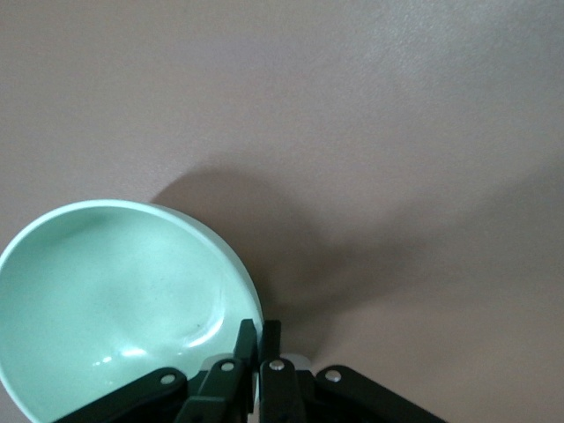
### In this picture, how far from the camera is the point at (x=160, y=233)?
17.9 cm

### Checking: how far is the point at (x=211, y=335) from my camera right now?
19.2 cm

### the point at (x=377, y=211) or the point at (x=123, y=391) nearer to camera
the point at (x=123, y=391)

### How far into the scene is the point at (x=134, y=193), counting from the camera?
19.8 cm

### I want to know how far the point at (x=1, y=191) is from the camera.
21.6 cm

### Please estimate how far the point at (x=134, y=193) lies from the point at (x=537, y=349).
23.2 cm

